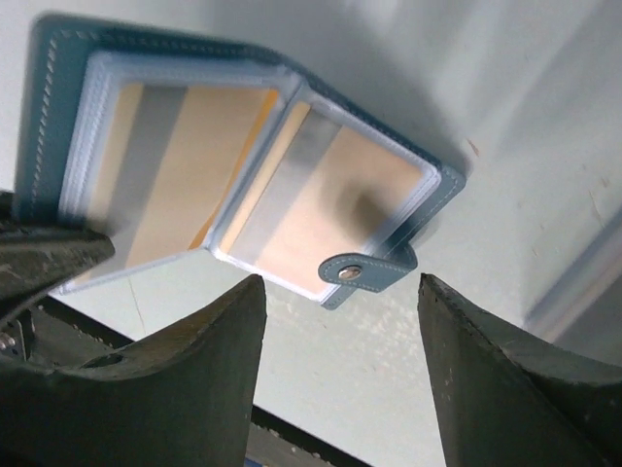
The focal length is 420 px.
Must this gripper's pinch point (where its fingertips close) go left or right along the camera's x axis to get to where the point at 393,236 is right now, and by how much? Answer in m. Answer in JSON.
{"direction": "right", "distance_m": 0.024}

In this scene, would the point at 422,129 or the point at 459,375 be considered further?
the point at 422,129

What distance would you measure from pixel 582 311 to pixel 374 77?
117 millimetres

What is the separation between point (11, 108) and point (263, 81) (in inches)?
6.74

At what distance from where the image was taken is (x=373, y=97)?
15.9cm

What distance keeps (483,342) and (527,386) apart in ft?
0.081

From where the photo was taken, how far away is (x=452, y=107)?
151 millimetres

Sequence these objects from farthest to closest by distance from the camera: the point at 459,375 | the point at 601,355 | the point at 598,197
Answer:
the point at 598,197 > the point at 601,355 > the point at 459,375

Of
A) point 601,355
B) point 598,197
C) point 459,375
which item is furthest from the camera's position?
point 598,197

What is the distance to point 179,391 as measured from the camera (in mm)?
73

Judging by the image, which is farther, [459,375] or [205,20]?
[205,20]

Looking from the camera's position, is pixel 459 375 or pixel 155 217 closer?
pixel 459 375

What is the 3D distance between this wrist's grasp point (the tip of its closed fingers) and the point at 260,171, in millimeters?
53

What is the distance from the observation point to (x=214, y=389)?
0.297 ft

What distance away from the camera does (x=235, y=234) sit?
18.4 centimetres

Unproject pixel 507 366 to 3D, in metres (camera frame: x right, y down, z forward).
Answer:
(0.034, 0.023, 0.070)

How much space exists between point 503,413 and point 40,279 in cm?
13.2

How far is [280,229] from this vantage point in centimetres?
17.8

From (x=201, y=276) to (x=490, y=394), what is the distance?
0.201 meters

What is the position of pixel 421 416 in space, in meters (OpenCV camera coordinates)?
(0.069, 0.114, 0.254)

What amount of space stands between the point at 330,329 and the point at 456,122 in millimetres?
135

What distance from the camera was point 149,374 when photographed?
0.065 m

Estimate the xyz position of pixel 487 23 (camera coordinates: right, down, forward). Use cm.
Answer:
(5.8, -6.9, 13.3)

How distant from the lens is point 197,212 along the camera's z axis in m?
0.167

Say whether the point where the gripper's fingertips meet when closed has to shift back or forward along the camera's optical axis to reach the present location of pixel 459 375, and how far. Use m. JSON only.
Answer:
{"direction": "back", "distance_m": 0.055}

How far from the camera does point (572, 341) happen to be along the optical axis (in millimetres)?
145

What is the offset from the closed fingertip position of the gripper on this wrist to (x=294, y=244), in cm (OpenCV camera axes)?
(-1.8, -1.3, 3.3)
